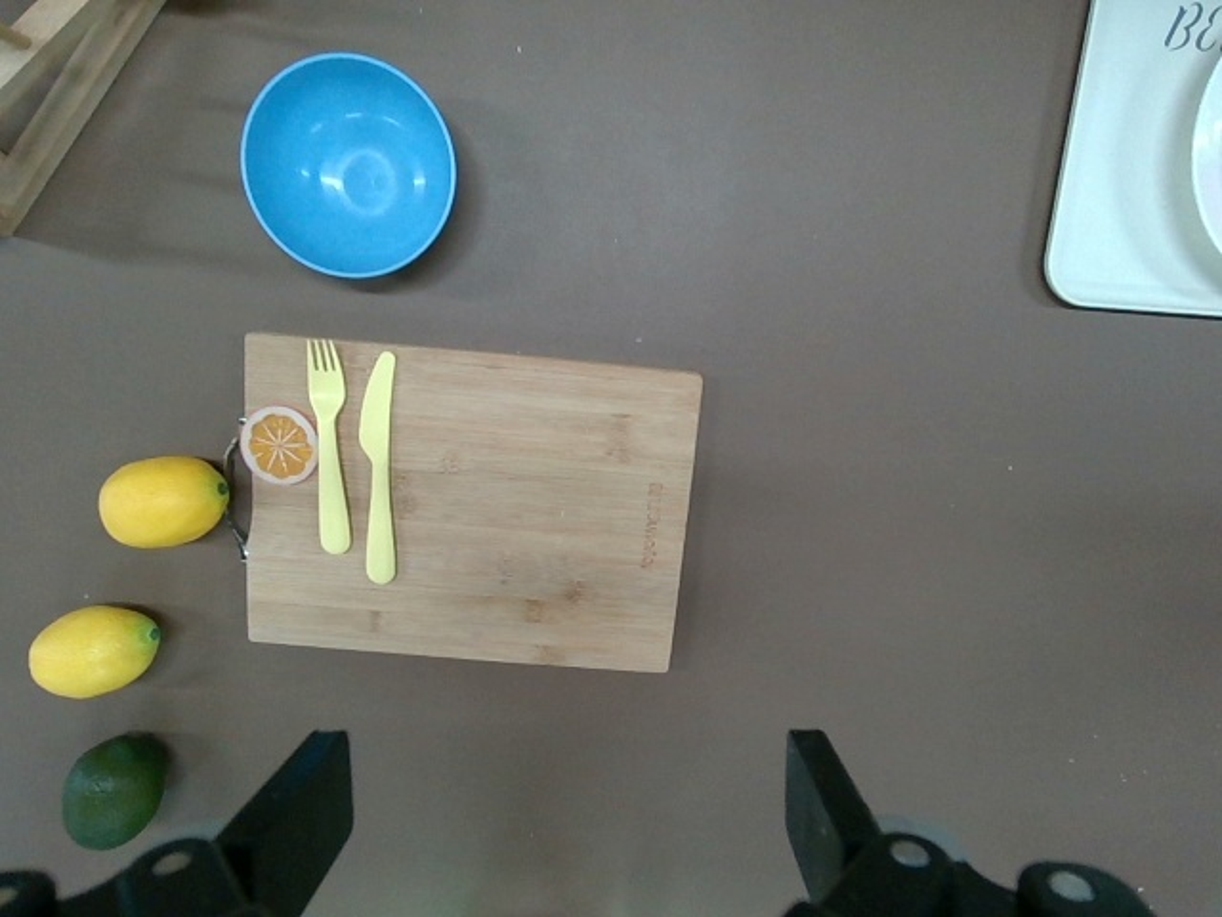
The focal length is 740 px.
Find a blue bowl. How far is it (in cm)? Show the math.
Pixel: (350, 170)
Edge pixels: (273, 239), (423, 89)
Size in pixels = sqrt((423 - 273)**2 + (239 - 89)**2) = 212 px
Actual size ~ 13.5 cm
Distance = focal length * actual size / size in pixels = 740 * 13.5 / 212 = 47.1 cm
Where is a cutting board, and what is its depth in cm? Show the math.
Pixel: (541, 472)
Edge pixels: (252, 486), (684, 524)
Size in pixels = sqrt((684 - 252)**2 + (524 - 486)**2) = 434 px
Actual size ~ 32.3 cm
Distance = focal length * actual size / size in pixels = 740 * 32.3 / 434 = 55.1 cm
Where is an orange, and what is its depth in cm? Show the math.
Pixel: (277, 434)
Edge pixels: (278, 405), (278, 482)
Size in pixels = 482 - 405 = 77 px
Actual size ~ 5.6 cm
Distance = focal length * actual size / size in pixels = 740 * 5.6 / 77 = 53.8 cm
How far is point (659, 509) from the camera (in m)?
0.559
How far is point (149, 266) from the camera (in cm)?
52.4
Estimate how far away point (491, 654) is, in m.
0.580
